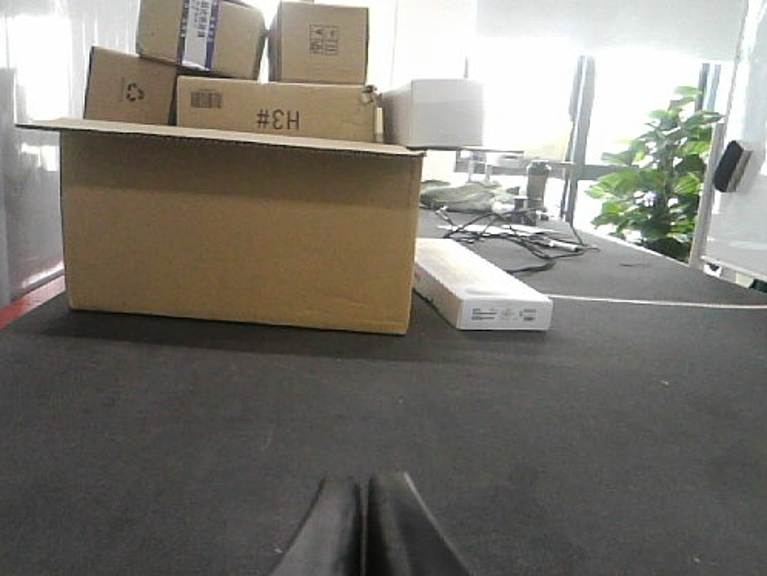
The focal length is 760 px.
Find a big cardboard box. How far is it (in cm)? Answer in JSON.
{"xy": [236, 224], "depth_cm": 95.7}
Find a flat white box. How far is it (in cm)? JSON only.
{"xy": [482, 288], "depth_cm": 111.8}
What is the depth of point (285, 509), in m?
0.53
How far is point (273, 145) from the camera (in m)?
0.87
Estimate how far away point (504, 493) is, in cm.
57.9
